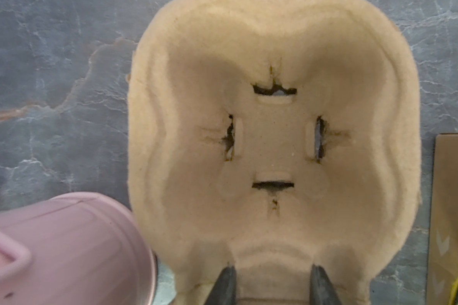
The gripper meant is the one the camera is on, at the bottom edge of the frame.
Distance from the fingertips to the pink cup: 0.083 m.
